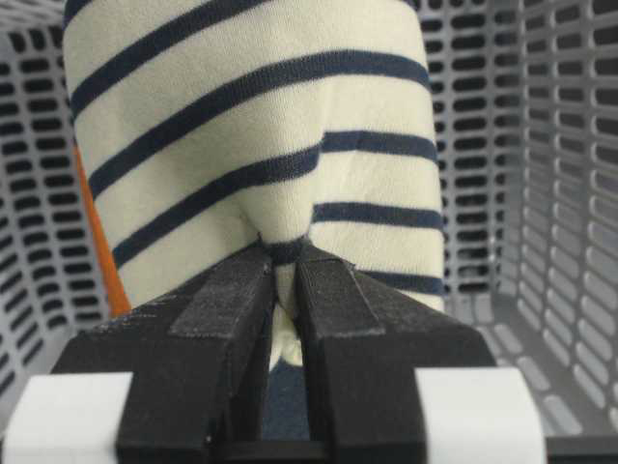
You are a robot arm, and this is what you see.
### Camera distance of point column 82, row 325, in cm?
I'd estimate 39.2 cm.

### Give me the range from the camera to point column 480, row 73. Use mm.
Around 347 mm.

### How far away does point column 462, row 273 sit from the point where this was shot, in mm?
Somewhere near 388 mm.

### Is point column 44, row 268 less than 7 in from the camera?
No

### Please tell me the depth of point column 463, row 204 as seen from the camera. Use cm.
Roughly 37.6 cm from the viewpoint.

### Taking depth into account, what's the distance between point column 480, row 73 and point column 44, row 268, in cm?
Estimated: 28.8 cm.

